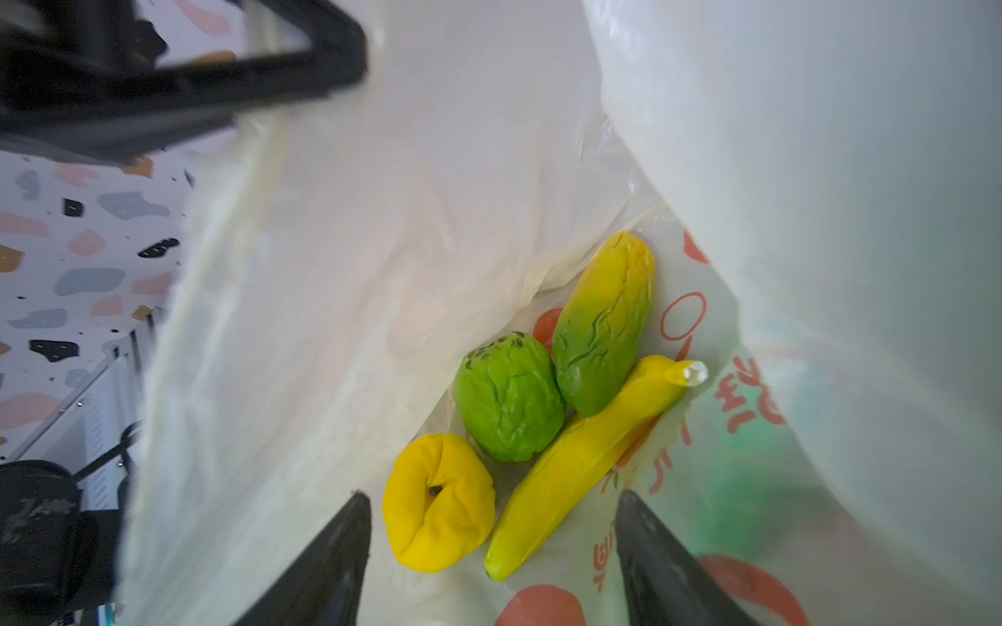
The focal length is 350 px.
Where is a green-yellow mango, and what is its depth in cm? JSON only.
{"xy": [601, 325], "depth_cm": 19.7}
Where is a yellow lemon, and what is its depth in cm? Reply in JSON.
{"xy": [439, 504], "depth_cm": 19.3}
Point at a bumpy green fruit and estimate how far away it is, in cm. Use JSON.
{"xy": [507, 403], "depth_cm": 20.0}
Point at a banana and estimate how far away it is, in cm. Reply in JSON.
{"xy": [586, 466], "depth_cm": 20.1}
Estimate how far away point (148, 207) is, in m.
0.436
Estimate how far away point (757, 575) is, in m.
0.103
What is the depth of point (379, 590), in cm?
19.2
